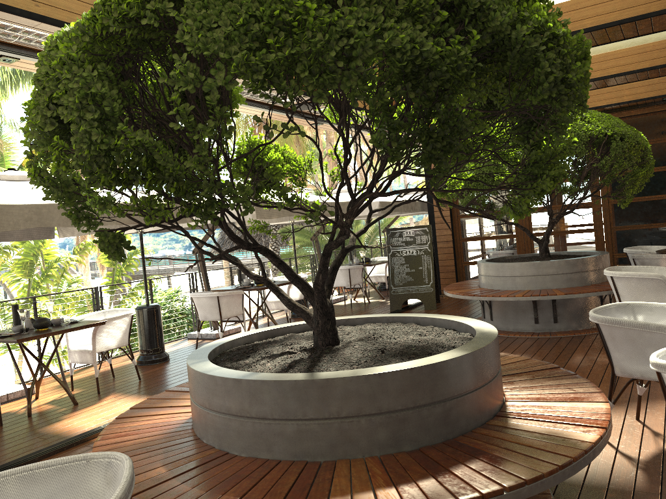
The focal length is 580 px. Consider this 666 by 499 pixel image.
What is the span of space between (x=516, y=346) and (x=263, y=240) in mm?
21036

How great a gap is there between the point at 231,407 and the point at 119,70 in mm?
1407

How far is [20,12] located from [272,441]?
10.2 feet

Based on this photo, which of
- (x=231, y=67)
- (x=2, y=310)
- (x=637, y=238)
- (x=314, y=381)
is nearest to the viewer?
(x=231, y=67)

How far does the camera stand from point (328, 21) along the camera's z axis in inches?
64.6

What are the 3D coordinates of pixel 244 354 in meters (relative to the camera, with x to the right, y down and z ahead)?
(-0.47, 0.62, 3.09)

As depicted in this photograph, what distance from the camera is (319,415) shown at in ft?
7.50

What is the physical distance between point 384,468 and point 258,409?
0.56 meters

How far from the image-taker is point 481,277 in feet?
24.5

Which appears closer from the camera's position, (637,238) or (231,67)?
(231,67)

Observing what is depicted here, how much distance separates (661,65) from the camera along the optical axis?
6703 mm

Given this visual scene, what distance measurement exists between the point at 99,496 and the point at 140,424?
1.18m

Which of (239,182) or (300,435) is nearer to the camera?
(239,182)

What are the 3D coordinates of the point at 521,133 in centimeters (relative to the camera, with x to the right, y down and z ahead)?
(98, -55, 300)

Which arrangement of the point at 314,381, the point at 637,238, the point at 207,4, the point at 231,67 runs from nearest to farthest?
the point at 231,67 < the point at 207,4 < the point at 314,381 < the point at 637,238

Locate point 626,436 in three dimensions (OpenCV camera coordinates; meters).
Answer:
(1.80, 1.22, 3.54)

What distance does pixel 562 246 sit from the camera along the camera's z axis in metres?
10.0

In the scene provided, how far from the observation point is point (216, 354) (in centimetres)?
319

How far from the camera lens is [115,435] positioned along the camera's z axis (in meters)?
2.84

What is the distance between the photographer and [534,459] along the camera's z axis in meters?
2.12

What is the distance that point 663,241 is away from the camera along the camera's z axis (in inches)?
364

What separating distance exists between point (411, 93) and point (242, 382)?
1.39 metres

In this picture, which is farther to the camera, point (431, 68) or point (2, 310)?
point (2, 310)
